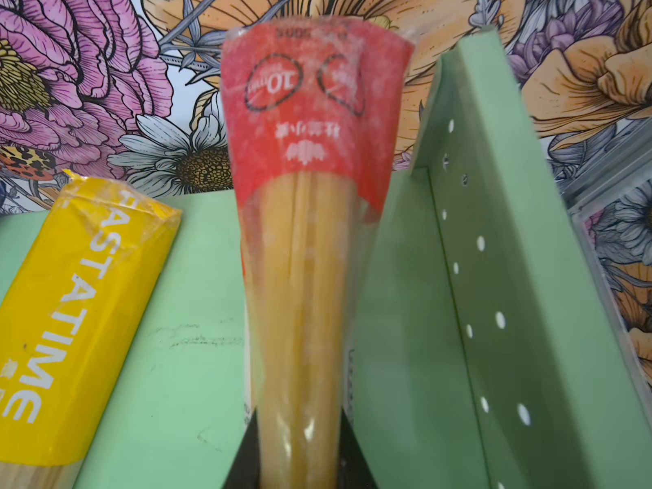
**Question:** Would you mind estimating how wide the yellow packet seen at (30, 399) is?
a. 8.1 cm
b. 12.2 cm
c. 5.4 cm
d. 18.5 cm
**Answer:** a

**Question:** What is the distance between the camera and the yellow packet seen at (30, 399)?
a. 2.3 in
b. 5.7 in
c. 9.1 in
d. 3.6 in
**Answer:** b

